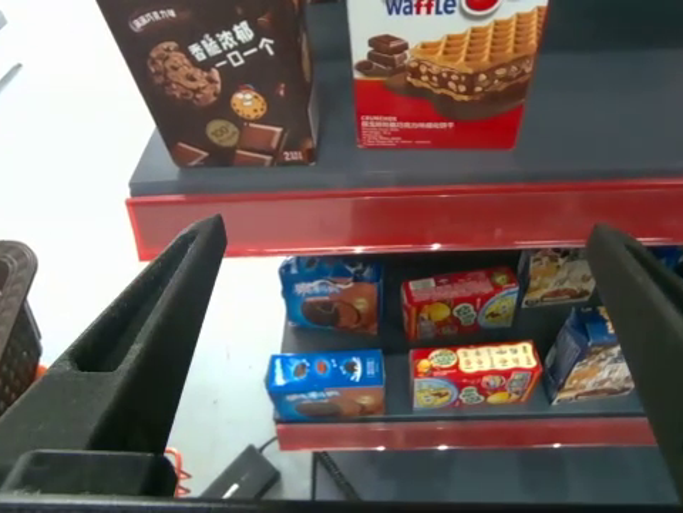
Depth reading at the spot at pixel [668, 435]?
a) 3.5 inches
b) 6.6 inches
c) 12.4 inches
a) 3.5 inches
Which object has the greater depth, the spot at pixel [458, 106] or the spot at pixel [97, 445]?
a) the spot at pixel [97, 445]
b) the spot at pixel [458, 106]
b) the spot at pixel [458, 106]
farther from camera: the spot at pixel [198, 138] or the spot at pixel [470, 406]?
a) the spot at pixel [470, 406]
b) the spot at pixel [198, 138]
a) the spot at pixel [470, 406]
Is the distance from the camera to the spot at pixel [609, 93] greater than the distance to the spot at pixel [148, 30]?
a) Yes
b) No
a) Yes
